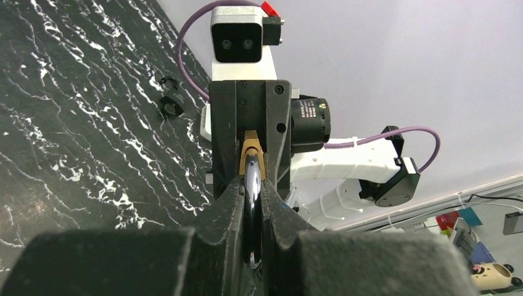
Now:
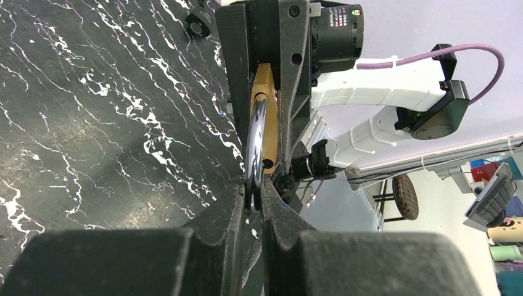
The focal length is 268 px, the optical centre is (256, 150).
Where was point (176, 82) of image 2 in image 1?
[149, 161]
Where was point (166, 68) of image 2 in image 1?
[140, 147]
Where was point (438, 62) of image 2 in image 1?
[390, 141]
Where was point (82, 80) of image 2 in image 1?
[55, 167]
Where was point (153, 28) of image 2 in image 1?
[129, 111]
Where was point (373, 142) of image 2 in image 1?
[341, 210]
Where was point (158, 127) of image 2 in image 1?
[131, 208]
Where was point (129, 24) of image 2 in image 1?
[106, 109]
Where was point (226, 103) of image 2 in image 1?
[199, 176]
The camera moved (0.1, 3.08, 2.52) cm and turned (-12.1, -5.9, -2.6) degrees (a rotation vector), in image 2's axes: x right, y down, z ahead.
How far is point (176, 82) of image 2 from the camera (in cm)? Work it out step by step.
In image 1: (149, 161)
Lens distortion: small
Without the rotation = (149, 161) rotated by (12.1, 5.9, 2.6) degrees = (179, 100)
Parallax in y = 100 - 82 = 18 px
Pixels from centre = 100 - 150 = -50 px
Depth = (focal length * move down - pixels from centre * move ahead) / parallax = (268 * 3.08 - (-50) * 2.52) / 18 = (825.44 - (-126)) / 18 = 951.44 / 18 = 52.9 cm
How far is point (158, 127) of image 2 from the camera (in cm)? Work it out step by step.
In image 1: (131, 208)
Lens distortion: small
Without the rotation = (131, 208) rotated by (12.1, 5.9, 2.6) degrees = (164, 145)
Parallax in y = 145 - 127 = 18 px
Pixels from centre = 145 - 150 = -5 px
Depth = (focal length * move down - pixels from centre * move ahead) / parallax = (268 * 3.08 - (-5) * 2.52) / 18 = (825.44 - (-12.6)) / 18 = 838.04 / 18 = 46.6 cm
